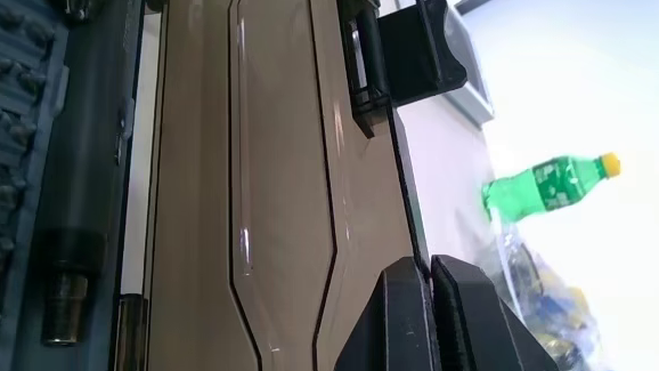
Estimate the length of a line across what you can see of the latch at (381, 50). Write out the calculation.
Real span: about 2.9 cm
Endpoints: (345, 61), (444, 33)
Span in the image = sqrt((444 - 345)^2 + (61 - 33)^2) = 103 px
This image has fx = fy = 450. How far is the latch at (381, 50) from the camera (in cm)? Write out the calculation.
Distance = focal length * real span / span in the image = 450 * 2.9 / 103 = 12.7 cm
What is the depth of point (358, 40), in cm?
13.0
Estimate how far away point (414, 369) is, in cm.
6.4
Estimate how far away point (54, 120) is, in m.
0.153
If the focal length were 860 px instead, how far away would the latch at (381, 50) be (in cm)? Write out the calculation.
Distance = focal length * real span / span in the image = 860 * 2.9 / 103 = 24.2 cm
